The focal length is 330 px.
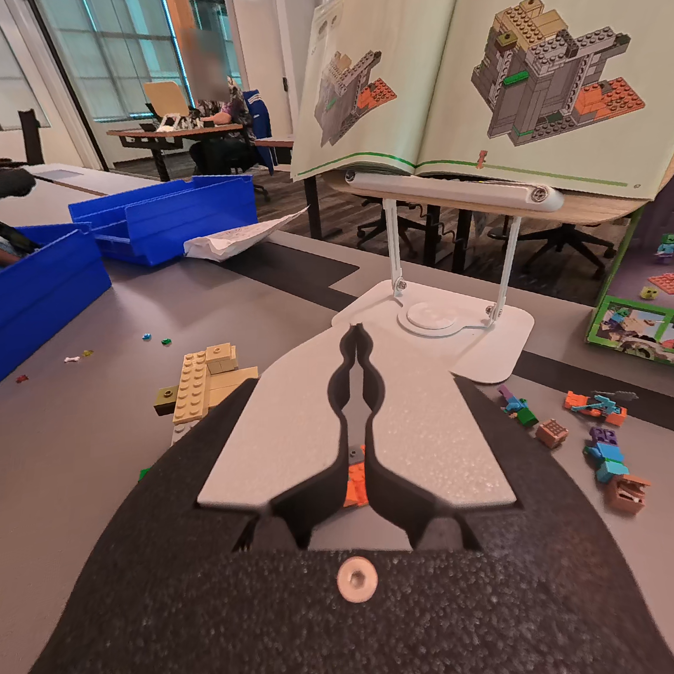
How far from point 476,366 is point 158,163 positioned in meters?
4.25

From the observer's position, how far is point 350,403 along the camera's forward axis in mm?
321

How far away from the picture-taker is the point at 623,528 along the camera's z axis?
205 mm

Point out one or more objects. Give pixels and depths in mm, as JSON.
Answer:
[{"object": "tan brick build", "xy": [201, 383], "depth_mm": 216}, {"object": "grey desk", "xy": [68, 444], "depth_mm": 314}, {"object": "open instruction booklet", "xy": [518, 71], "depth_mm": 255}, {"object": "white stand", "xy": [454, 328], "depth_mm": 396}]

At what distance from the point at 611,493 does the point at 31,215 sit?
1.19m

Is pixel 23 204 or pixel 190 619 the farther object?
pixel 23 204

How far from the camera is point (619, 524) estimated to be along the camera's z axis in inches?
8.18

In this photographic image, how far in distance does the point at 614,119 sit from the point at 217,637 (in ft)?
1.12

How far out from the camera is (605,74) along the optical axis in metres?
0.23

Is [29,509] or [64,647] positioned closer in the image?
[64,647]

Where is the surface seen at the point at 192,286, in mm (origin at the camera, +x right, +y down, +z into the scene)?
(-237, -83, 574)

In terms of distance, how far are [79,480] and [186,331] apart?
213 mm

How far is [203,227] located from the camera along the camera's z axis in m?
0.68

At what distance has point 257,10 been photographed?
4592mm

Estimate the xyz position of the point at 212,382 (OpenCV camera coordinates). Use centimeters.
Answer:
(-8.4, 3.2, 23.3)

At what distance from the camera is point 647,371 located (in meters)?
0.32

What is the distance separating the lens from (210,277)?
1.957ft

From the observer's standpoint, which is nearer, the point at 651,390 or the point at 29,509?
the point at 29,509
